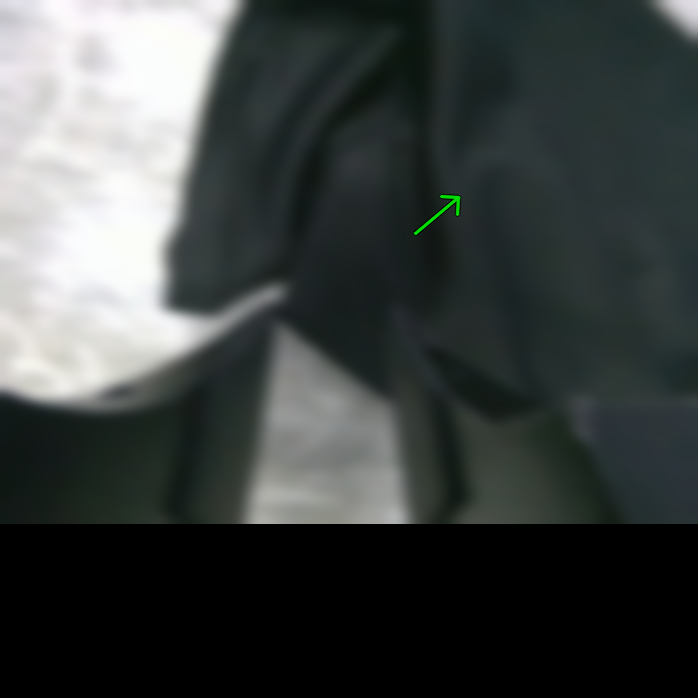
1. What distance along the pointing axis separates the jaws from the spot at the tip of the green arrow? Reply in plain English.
Around 5.1 centimeters forward.
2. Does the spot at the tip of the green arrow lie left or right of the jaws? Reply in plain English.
Looks like right.
